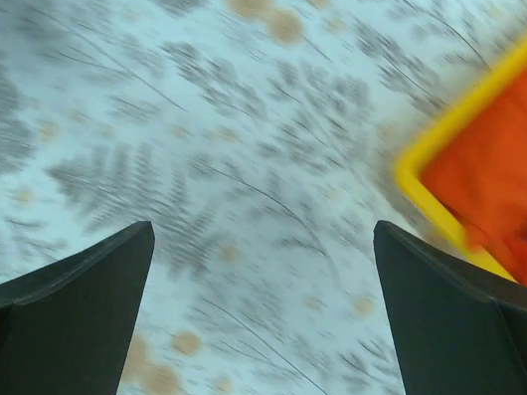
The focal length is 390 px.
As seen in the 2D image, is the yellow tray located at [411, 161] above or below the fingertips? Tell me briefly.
The yellow tray located at [411, 161] appears above the fingertips in the 2D image.

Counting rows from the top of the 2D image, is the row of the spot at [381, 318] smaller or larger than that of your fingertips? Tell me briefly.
The row number is larger for the spot at [381, 318].

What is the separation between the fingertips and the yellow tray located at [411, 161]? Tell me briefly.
Around 14.9cm, I'd say.

